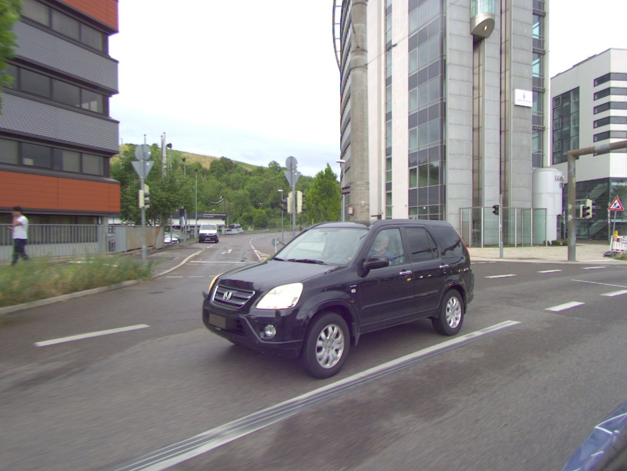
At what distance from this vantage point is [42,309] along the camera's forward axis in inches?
287

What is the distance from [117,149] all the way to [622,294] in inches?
1064

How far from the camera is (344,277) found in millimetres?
4320

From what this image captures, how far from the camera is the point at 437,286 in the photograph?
18.2 feet

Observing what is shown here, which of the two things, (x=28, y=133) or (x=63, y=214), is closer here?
(x=28, y=133)

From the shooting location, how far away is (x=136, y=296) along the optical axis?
349 inches

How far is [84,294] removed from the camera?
887 centimetres

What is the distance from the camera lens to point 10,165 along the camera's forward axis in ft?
66.6

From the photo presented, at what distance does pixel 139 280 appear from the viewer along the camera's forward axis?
11.2m

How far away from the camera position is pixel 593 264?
17181 mm

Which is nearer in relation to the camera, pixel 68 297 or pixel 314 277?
pixel 314 277

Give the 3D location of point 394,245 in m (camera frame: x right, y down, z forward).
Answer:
(1.13, 0.13, 5.64)

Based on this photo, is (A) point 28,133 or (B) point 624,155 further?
(B) point 624,155

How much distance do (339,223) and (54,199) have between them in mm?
22746

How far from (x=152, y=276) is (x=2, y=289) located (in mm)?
4824

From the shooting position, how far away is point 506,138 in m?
35.1

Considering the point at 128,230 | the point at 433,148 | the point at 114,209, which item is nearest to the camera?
the point at 128,230

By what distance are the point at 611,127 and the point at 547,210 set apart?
23.7 metres

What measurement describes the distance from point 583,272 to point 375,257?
41.9ft

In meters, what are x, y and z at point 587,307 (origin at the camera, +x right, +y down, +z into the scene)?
(5.31, 1.35, 8.02)

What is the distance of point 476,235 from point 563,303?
2784 cm

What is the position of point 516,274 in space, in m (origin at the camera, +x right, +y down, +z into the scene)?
(6.50, 1.22, 13.12)

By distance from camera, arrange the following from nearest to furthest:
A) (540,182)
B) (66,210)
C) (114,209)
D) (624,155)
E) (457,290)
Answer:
(457,290), (66,210), (114,209), (540,182), (624,155)
